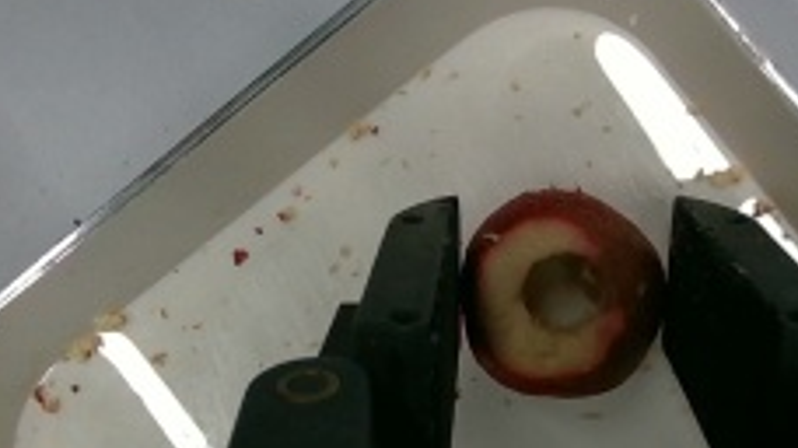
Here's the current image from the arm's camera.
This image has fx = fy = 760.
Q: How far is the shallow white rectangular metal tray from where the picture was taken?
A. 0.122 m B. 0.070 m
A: A.
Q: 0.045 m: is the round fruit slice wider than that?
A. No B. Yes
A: A.
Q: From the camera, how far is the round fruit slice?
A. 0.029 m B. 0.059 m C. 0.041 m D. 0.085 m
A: D.
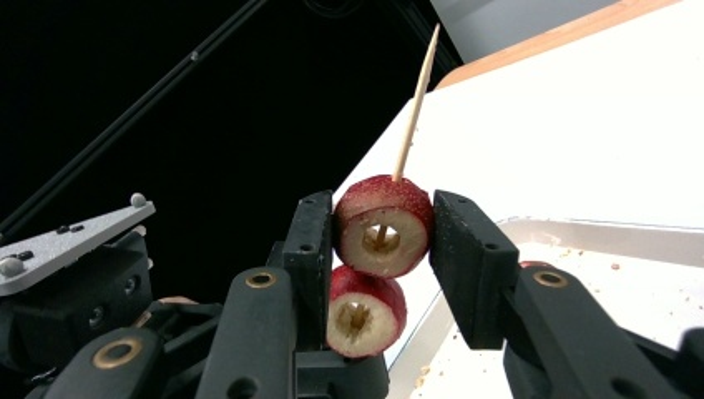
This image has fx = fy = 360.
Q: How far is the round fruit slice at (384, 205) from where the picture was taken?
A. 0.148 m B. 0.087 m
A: B.
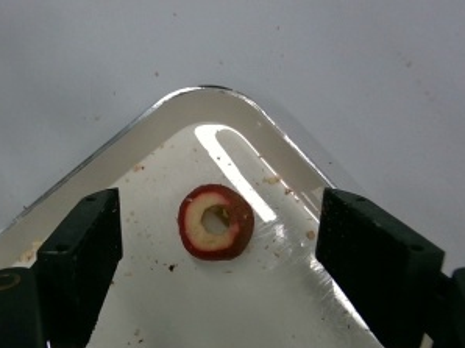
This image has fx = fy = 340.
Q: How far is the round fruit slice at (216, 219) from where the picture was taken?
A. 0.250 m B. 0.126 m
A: B.
